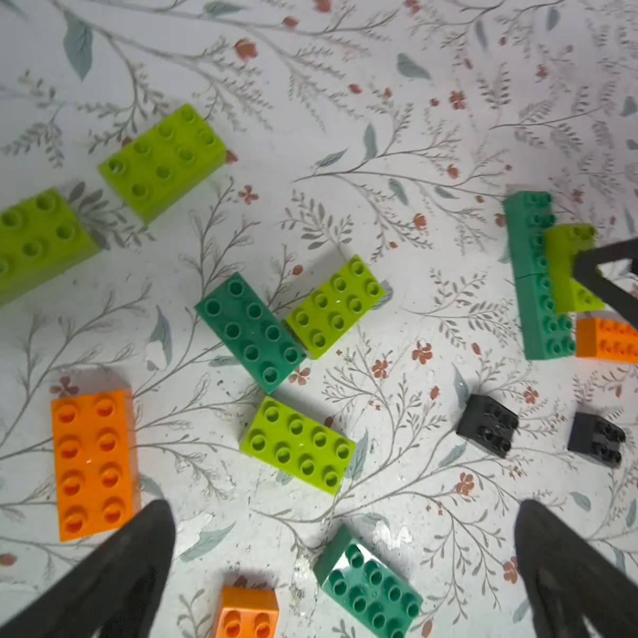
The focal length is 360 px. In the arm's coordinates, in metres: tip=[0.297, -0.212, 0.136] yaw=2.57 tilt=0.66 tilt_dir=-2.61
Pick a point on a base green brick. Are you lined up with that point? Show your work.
Base green brick: pixel (358, 579)
Spot straight below the gripper: (282, 431)
Offset right in the image ≈ 0.046 m
Offset up in the image ≈ -0.083 m
Image right, in the arm's axes = (cos(yaw), sin(yaw)) = (cos(2.57), sin(2.57)) = (-0.841, 0.541)
Image up, in the arm's axes = (-sin(yaw), cos(yaw)) = (-0.541, -0.841)
Move = offset right * image right + offset up * image up = 0.046 * (-0.841, 0.541) + (-0.083) * (-0.541, -0.841) = (0.006, 0.095) m
Goal = tip + move = (0.297, -0.212) + (0.006, 0.095) = (0.303, -0.117) m
Distance to move = sqrt(0.006^2 + 0.095^2) = 0.095 m
Lined up (within 0.02 m)? 0.095 >= 0.02, so no
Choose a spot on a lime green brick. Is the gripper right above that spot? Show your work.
Lime green brick: pixel (21, 246)
Spot straight below the gripper: (282, 431)
Offset right in the image ≈ -0.129 m
Offset up in the image ≈ 0.092 m
Image right, in the arm's axes = (cos(yaw), sin(yaw)) = (cos(2.57), sin(2.57)) = (-0.841, 0.541)
Image up, in the arm's axes = (-sin(yaw), cos(yaw)) = (-0.541, -0.841)
Move = offset right * image right + offset up * image up = -0.129 * (-0.841, 0.541) + 0.092 * (-0.541, -0.841) = (0.059, -0.147) m
Goal = tip + move = (0.297, -0.212) + (0.059, -0.147) = (0.356, -0.359) m
Distance to move = sqrt(0.059^2 + (-0.147)^2) = 0.158 m
Lined up (within 0.02 m)? 0.158 >= 0.02, so no
